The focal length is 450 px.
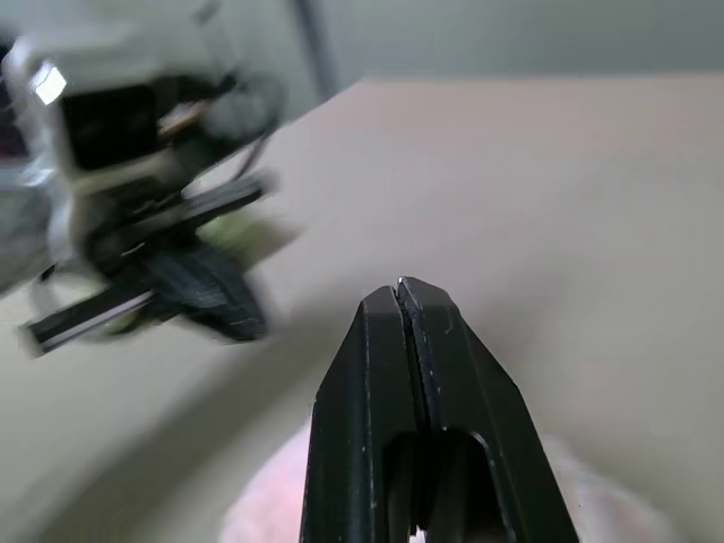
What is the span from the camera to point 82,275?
0.627ft

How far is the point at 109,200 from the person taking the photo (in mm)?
188

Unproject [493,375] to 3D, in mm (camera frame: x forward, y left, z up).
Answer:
(68, -20, -16)

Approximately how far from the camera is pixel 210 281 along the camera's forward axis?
17.8cm

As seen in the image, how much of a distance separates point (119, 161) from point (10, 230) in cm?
8.7

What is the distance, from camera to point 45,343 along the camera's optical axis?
0.186 meters

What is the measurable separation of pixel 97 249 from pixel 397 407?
177 millimetres

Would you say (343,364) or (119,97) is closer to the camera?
(343,364)

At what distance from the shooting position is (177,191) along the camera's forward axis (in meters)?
0.201

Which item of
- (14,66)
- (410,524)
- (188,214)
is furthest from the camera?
(188,214)

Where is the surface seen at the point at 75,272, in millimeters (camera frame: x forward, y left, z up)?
(191, 127, -2)

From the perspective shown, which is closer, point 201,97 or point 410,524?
point 410,524

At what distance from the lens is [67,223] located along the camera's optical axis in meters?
0.183

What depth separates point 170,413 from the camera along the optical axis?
302mm

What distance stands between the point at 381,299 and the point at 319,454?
32 millimetres

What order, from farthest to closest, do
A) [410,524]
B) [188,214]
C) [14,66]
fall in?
1. [188,214]
2. [14,66]
3. [410,524]

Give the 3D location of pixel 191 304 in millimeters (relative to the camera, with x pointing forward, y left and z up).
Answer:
(174, 68, -15)

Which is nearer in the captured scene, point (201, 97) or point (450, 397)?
point (450, 397)

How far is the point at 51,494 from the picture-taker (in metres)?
0.278

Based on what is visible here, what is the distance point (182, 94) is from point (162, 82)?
0.014m

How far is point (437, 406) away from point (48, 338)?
19.2 cm

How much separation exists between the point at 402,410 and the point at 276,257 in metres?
0.370

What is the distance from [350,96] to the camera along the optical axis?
30.48 inches
